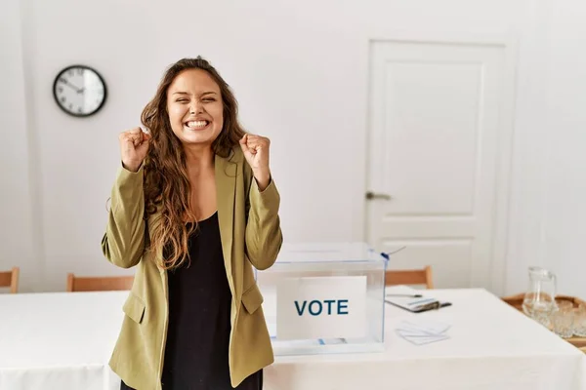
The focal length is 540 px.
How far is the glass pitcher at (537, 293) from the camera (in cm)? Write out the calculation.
Edges: (546, 269), (536, 321)
Real size ≈ 19.1 cm
Apparent size = √((546 − 536)² + (321 − 269)²) = 53 px
Depth = focal length × real size / apparent size = 540 × 19.1 / 53 = 194.6 cm
